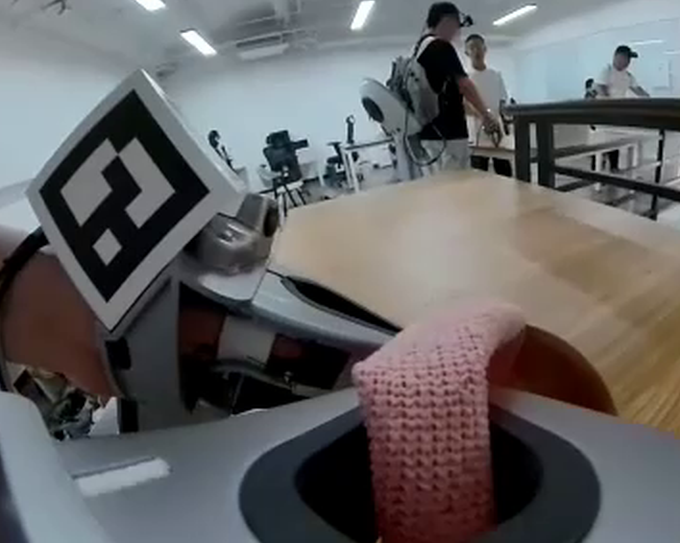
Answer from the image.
what depth is pixel (442, 87) at
[a] 1.39 m [b] 0.85 m [c] 2.27 m
Answer:
a
depth check: pixel (310, 23) vs pixel (463, 94), which is farther
[a] pixel (310, 23) [b] pixel (463, 94)
Answer:
a
ok so pixel (335, 8) and pixel (404, 273), which one is further away from the camera in this shot
[a] pixel (404, 273) [b] pixel (335, 8)
Answer:
b
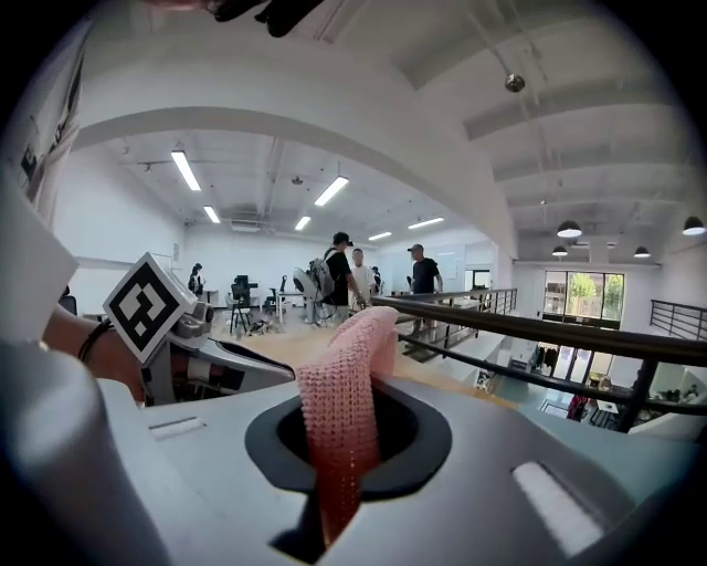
what depth is pixel (262, 208) at
[a] 2.46 m [b] 0.74 m [c] 1.35 m [d] 4.47 m
Answer:
d
depth check: pixel (344, 143) vs pixel (341, 308), which is farther
[a] pixel (341, 308) [b] pixel (344, 143)
Answer:
a
ok so pixel (443, 367) and pixel (262, 261), which one is further away from the camera in this shot
[a] pixel (262, 261) [b] pixel (443, 367)
Answer:
a
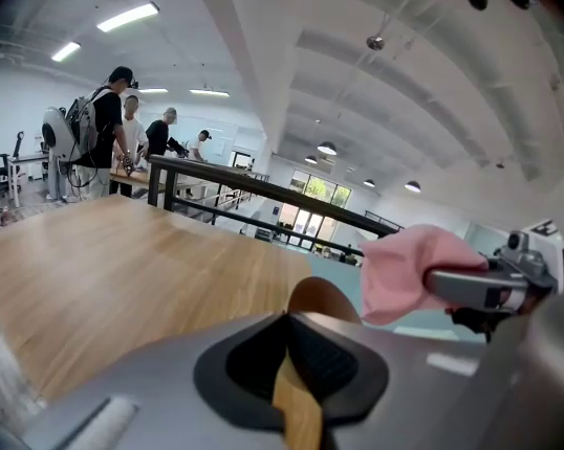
what depth is pixel (221, 171) at
[a] 0.85 m [b] 1.56 m
Answer:
a
depth check: pixel (301, 96) vs pixel (242, 244), which is farther
[a] pixel (242, 244) [b] pixel (301, 96)
Answer:
b
ok so pixel (189, 273) and pixel (420, 151), which one is further away from the camera in this shot
[a] pixel (420, 151) [b] pixel (189, 273)
Answer:
a
